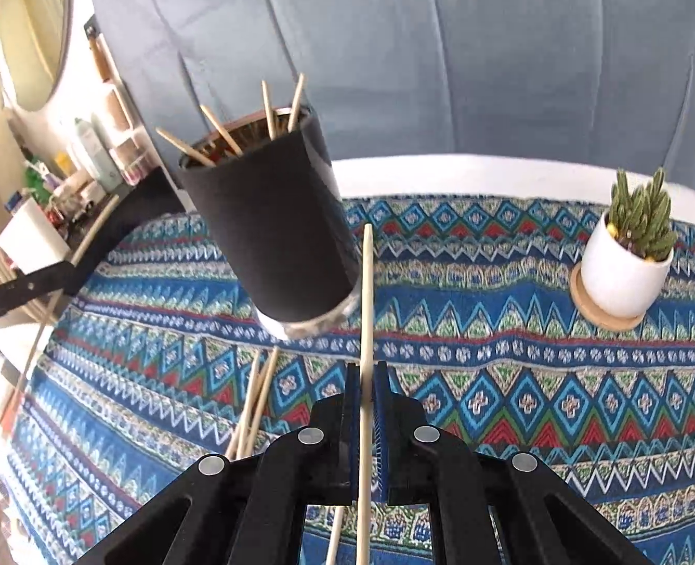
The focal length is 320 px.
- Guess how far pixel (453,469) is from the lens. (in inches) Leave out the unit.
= 2.4
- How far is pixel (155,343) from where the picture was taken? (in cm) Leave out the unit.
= 31.0
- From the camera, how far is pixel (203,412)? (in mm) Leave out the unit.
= 240
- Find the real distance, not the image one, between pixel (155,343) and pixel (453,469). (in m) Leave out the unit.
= 0.347
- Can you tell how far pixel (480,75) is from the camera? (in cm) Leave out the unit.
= 31.0
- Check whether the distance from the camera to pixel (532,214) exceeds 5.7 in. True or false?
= true
